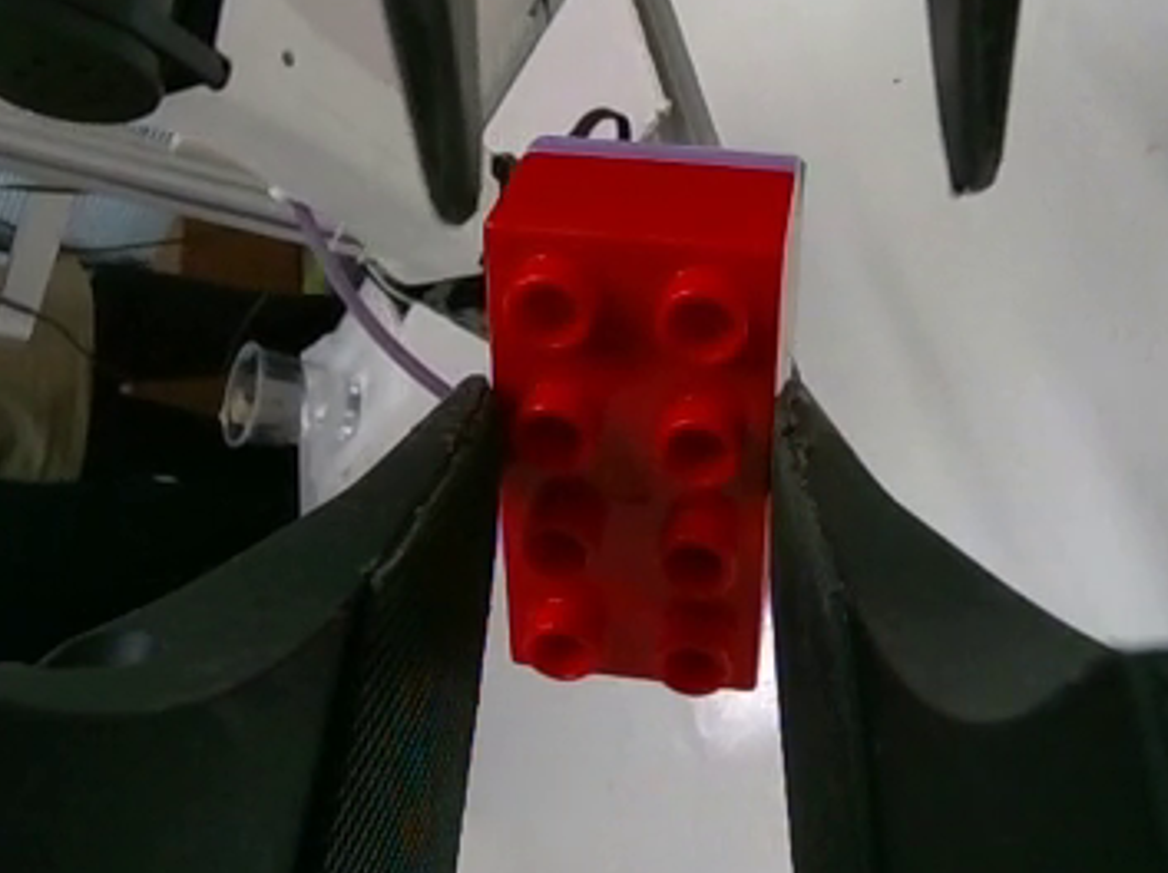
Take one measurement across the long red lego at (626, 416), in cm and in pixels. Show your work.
True size ≈ 6.3 cm
Edge pixels: (605, 673), (648, 149)
Size in the image = √((648 - 605)² + (673 - 149)²) = 526 px
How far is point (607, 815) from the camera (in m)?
0.662
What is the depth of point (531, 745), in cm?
74.6
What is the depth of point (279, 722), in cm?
6.8
